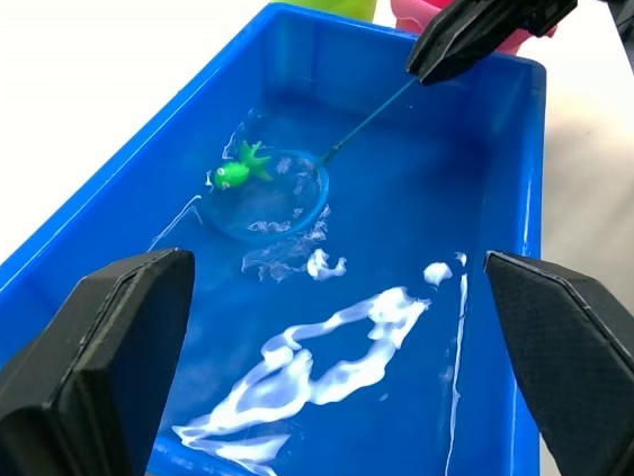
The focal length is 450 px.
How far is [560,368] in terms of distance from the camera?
0.072m

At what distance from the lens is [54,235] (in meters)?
0.171

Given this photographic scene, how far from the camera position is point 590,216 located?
0.316 metres

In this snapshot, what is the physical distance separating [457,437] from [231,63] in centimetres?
22.4

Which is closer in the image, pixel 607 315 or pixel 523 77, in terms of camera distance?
pixel 607 315

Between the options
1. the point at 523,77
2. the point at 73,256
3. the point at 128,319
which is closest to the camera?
the point at 128,319

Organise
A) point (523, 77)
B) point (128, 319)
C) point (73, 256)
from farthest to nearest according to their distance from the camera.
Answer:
point (523, 77) > point (73, 256) > point (128, 319)

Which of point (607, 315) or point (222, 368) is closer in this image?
point (607, 315)

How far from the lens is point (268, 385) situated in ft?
0.656

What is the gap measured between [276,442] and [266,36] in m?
0.243

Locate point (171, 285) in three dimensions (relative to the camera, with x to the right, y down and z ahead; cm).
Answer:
(-2.8, 0.9, 8.4)

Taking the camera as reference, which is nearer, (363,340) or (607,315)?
(607,315)

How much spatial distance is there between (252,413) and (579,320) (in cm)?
15.6

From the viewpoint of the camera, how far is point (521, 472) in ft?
0.414

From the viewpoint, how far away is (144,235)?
0.223 metres

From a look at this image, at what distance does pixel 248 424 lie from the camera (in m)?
0.189

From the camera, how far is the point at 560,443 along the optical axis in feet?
0.236

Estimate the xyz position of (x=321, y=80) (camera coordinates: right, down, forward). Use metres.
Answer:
(0.003, -0.112, 0.313)

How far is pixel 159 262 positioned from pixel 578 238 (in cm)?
30.4

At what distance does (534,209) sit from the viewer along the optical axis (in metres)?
0.197

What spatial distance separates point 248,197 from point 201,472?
16.2 centimetres

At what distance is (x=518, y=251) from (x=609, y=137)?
0.918 feet

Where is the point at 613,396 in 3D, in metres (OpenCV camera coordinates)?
(0.042, 0.023, 0.061)
